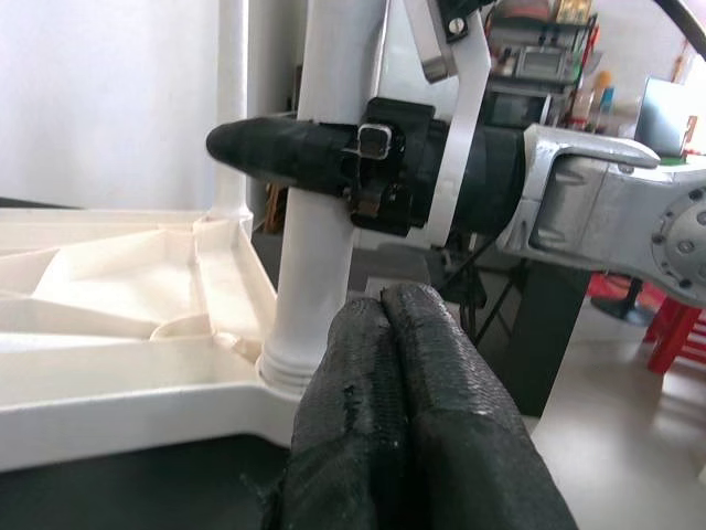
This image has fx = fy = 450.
Q: What's the distance to the point at (190, 331) from the camera position? In millimeters, please. A rough figure will do.
A: ~258 mm
Q: Depth reading at the point at (328, 207)? In millimeters, please. A rough figure will do.
A: ~191 mm
Q: I want to know how far the point at (291, 375) is from the camera. In millimeters, please. A rough figure will do.
A: ~229 mm
Q: Between the point at (346, 310) and the point at (664, 258), which is further from where the shot was taken?
A: the point at (664, 258)
Q: What's the distance from my viewpoint to the point at (377, 38)? In millimeters, please. A rough figure will do.
A: ~174 mm
Q: Find the depth of the point at (328, 150). In millimeters, please. A rough figure will do.
A: ~176 mm
